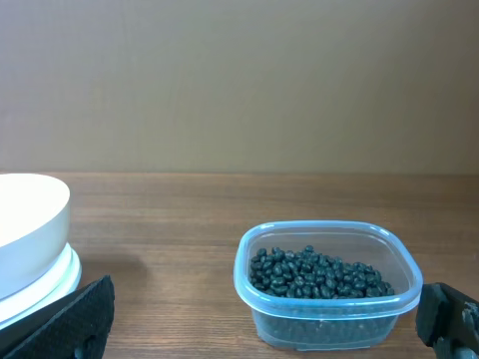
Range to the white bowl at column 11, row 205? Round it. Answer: 36 centimetres.
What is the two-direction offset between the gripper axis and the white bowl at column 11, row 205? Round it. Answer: 30 centimetres to the left and 11 centimetres down.
